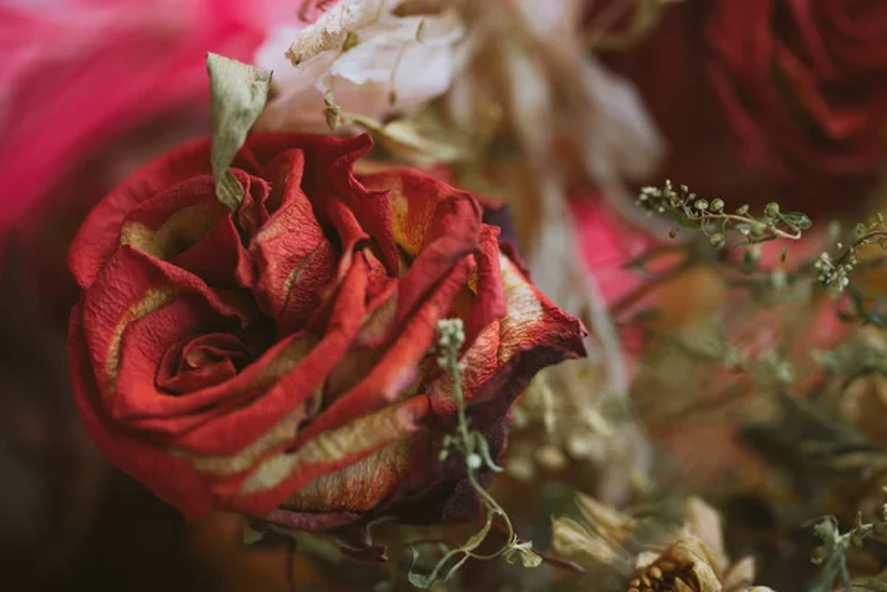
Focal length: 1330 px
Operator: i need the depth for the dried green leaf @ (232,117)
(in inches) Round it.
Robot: 6
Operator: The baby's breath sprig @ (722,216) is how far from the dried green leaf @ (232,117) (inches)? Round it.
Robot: 2
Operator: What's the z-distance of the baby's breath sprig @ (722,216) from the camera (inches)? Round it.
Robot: 6
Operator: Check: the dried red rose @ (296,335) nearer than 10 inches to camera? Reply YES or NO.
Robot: YES
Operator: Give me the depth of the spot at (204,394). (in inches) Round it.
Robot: 5
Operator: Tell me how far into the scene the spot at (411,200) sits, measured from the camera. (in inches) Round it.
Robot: 6
